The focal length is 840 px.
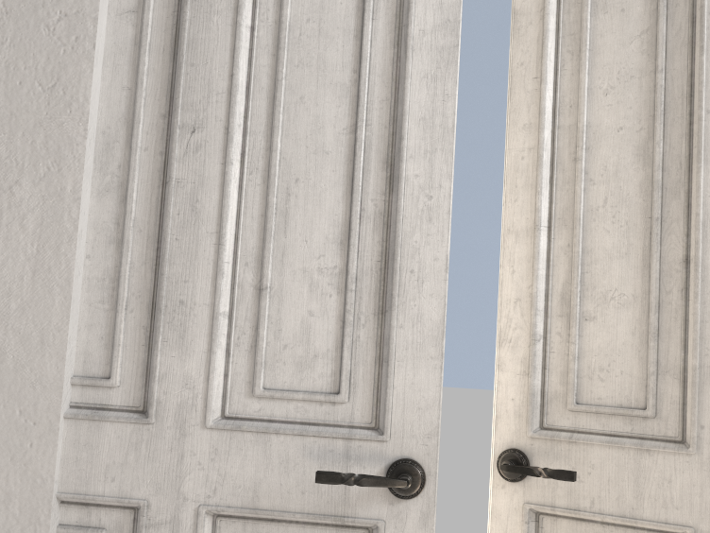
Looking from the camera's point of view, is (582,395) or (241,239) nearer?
(241,239)

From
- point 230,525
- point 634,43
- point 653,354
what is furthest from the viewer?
point 634,43

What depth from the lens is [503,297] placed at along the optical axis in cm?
207

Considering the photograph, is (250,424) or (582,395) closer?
(250,424)

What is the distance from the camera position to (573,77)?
2069 mm

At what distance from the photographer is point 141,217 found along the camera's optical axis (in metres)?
1.82

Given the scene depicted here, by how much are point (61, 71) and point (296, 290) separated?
2.32 ft

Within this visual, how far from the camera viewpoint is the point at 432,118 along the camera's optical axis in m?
1.74

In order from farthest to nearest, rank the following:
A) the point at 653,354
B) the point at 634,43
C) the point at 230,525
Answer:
the point at 634,43 → the point at 653,354 → the point at 230,525

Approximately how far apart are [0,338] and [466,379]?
41.8 m

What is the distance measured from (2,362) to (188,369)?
1.32 feet

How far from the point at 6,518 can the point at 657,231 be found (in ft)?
5.08

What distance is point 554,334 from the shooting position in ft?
6.60

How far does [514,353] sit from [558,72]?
0.71 meters

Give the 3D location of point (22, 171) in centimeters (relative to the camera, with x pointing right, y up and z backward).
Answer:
(-72, 21, -182)

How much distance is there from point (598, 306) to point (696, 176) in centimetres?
37

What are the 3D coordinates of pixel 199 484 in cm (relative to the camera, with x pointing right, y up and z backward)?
(-32, -45, -171)

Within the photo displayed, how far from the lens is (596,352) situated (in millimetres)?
1959

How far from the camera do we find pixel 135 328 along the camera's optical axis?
1789 mm

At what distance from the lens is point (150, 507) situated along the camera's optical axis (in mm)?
1721

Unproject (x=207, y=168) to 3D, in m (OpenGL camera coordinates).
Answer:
(-0.31, 0.21, -1.79)

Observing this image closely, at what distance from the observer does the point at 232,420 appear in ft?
5.70
